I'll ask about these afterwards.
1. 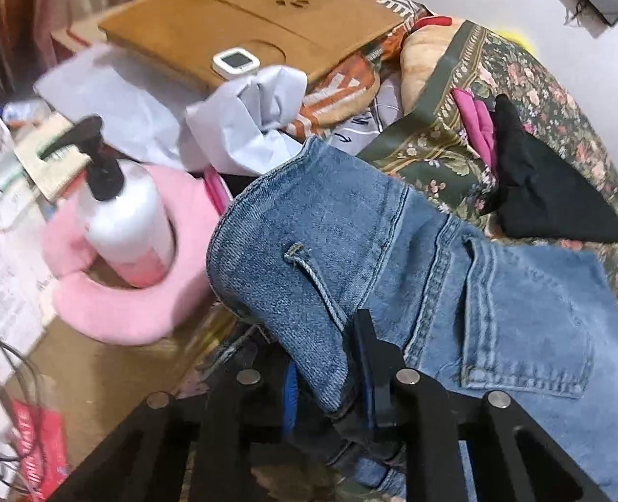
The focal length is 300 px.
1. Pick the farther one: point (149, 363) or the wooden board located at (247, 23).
wooden board located at (247, 23)
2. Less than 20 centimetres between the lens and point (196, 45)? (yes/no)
no
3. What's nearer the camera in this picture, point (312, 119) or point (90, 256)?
point (90, 256)
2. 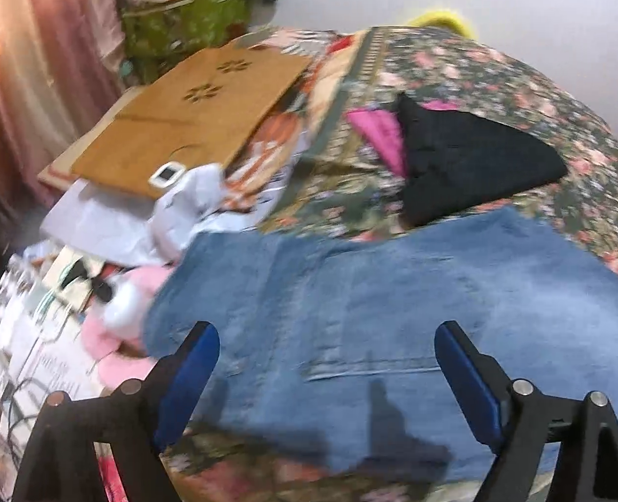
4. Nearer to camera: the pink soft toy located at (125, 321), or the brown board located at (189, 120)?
pink soft toy
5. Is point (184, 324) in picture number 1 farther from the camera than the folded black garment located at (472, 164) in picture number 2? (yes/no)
no
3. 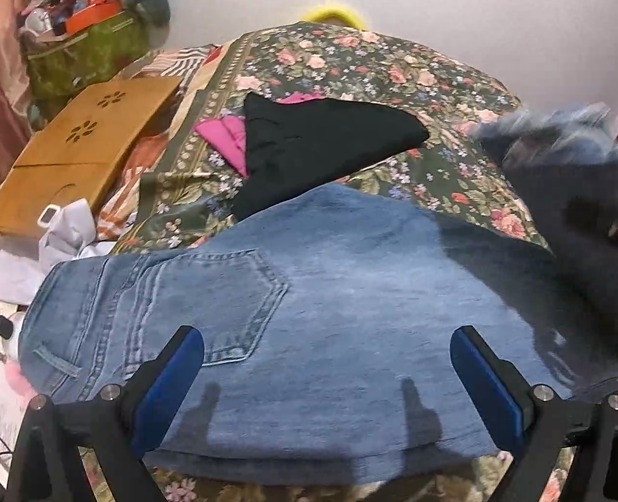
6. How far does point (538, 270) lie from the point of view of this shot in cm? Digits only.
22.8
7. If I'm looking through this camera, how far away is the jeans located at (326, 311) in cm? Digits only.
19.3
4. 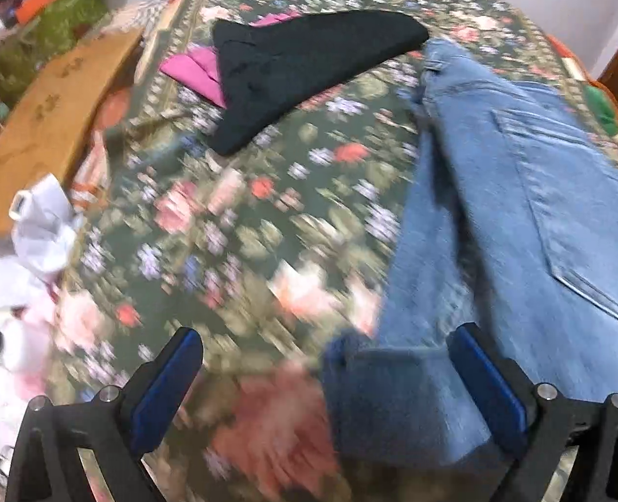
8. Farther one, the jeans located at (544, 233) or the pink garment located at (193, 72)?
pink garment
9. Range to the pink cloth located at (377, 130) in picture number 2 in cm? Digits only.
42.0
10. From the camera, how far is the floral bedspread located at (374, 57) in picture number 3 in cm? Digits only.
60.3
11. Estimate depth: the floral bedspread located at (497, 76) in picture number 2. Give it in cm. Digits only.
52.5
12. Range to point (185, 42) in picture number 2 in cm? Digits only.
105.7
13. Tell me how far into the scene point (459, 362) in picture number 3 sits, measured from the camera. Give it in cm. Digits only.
9.5
